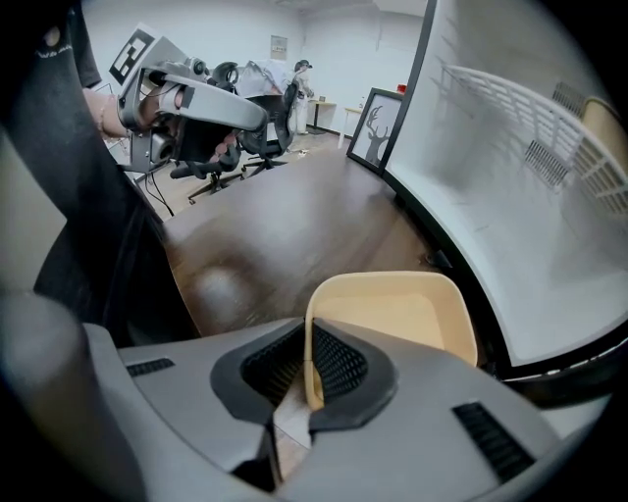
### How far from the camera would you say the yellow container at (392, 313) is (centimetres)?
Roughly 14.3 cm.

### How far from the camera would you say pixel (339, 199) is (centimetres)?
Roughly 26.2 cm.

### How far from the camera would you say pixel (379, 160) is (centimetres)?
Roughly 33.1 cm.

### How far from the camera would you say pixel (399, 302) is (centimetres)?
Roughly 14.6 cm.

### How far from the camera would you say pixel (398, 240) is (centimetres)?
Roughly 21.6 cm.

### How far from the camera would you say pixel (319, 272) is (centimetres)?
Roughly 17.4 cm.

